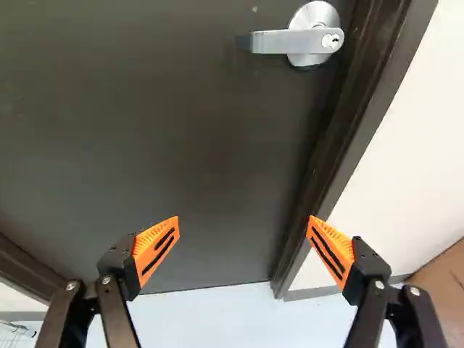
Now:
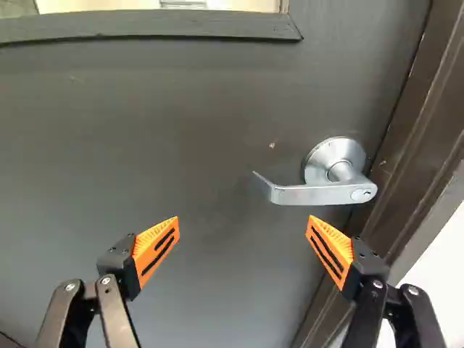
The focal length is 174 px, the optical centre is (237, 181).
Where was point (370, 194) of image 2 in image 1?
[338, 42]
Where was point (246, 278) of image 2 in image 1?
[238, 172]
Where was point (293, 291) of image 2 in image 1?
[279, 188]
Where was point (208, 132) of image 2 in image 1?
out of view
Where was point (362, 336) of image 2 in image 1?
on the gripper
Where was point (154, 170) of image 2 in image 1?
[146, 37]
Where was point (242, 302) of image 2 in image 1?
[235, 200]
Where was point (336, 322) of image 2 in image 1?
[314, 206]
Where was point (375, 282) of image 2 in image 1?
on the gripper
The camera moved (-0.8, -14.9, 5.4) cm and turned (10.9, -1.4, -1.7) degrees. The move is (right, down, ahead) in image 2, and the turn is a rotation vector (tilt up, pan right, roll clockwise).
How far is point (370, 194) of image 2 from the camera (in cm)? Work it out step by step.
Same point in image 1: (338, 42)
Lens distortion: small
Corrected for the turn = (338, 42) rotated by (-10.9, 1.4, 1.7) degrees = (335, 91)
Disparity in y = 91 − 194 = -103 px
Pixels from centre = 91 − 181 = -90 px
Depth = (focal length × move down − pixels from centre × move ahead) ÷ disparity = (174 × (-14.9) − (-90) × 5.4) ÷ (-103) = (-2592.6 − (-486)) ÷ (-103) = -2106.6 ÷ (-103) = 20.5 cm
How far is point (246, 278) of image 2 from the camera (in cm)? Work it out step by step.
Same point in image 1: (238, 172)
Lens distortion: small
Corrected for the turn = (238, 172) rotated by (-10.9, 1.4, 1.7) degrees = (242, 205)
Disparity in y = 205 − 278 = -73 px
Pixels from centre = 205 − 181 = 24 px
Depth = (focal length × move down − pixels from centre × move ahead) ÷ disparity = (174 × (-14.9) − 24 × 5.4) ÷ (-73) = (-2592.6 − 129.6) ÷ (-73) = -2722.2 ÷ (-73) = 37.3 cm
